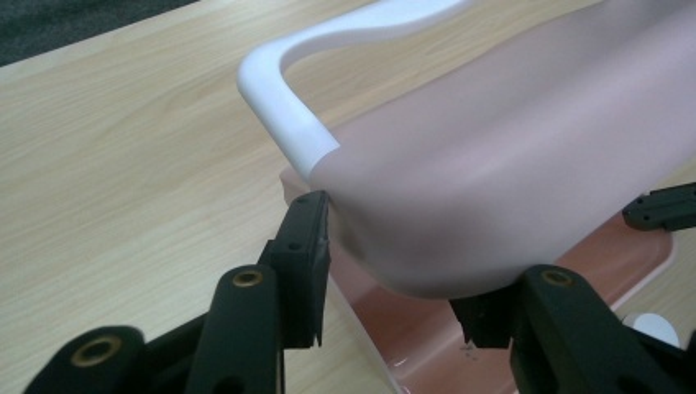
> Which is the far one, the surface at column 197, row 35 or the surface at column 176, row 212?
surface at column 197, row 35
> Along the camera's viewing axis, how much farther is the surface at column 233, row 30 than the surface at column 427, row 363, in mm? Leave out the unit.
81
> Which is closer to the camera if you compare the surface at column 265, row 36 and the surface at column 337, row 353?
surface at column 337, row 353
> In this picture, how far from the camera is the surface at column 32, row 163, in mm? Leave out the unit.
323
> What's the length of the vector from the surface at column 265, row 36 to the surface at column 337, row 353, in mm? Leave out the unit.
336
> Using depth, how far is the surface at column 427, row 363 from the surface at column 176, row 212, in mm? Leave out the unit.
263
